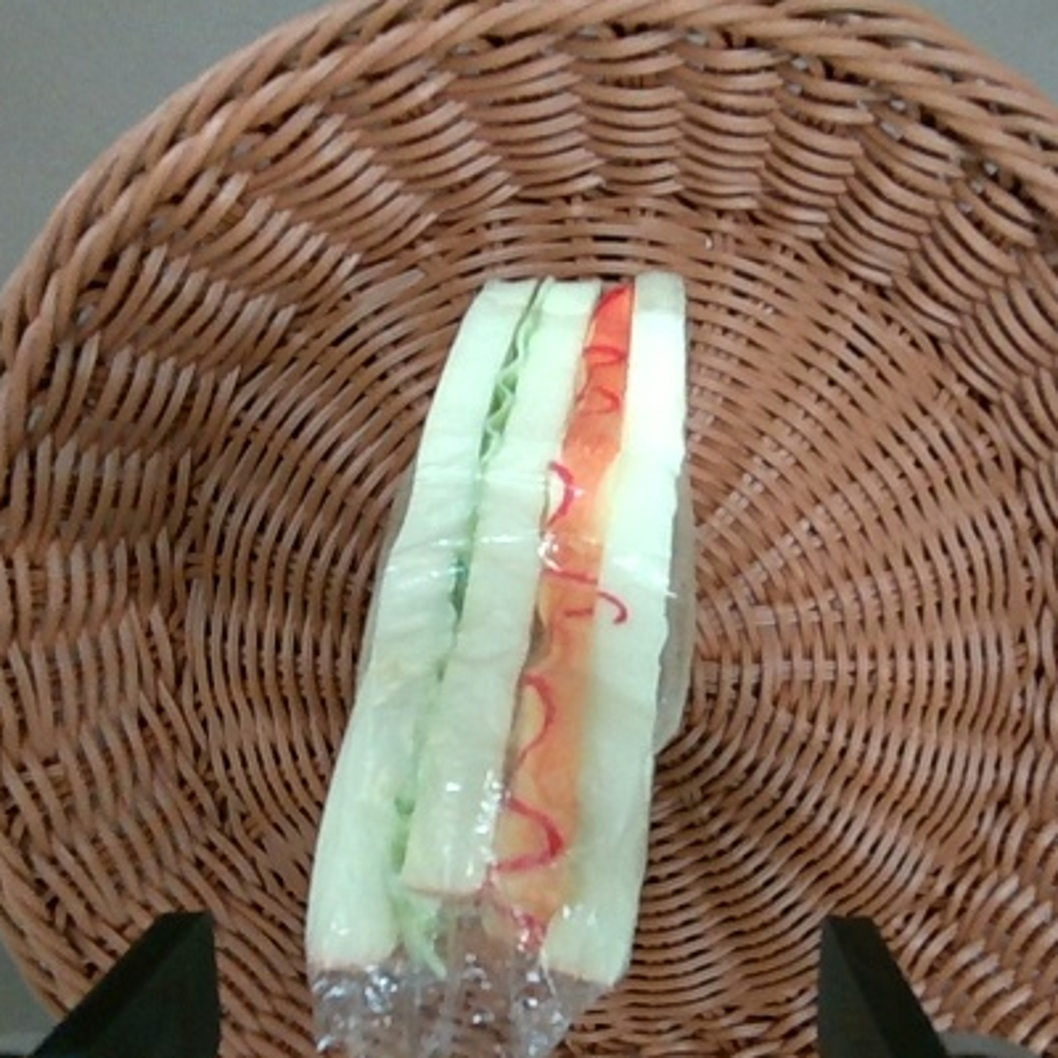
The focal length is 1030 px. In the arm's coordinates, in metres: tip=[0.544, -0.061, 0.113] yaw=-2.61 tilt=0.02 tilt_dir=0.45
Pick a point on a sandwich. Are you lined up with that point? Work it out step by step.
Sandwich: at (517, 749)
Spot straight below the gripper: (526, 932)
Gap right in the image ≈ -0.001 m
Gap up in the image ≈ 0.031 m
Image right, in the arm's axes = (cos(yaw), sin(yaw)) = (cos(-2.61), sin(-2.61)) = (-0.862, -0.507)
Image up, in the arm's axes = (-sin(yaw), cos(yaw)) = (0.507, -0.862)
Move = gap right * image right + gap up * image up = -0.001 * (-0.862, -0.507) + 0.031 * (0.507, -0.862) = (0.017, -0.026) m
Target = tip + move = (0.544, -0.061) + (0.017, -0.026) = (0.561, -0.087) m
Distance to move = sqrt(0.017^2 + (-0.026)^2) = 0.031 m
Lined up (within 0.02 m)? 0.031 >= 0.02, so no
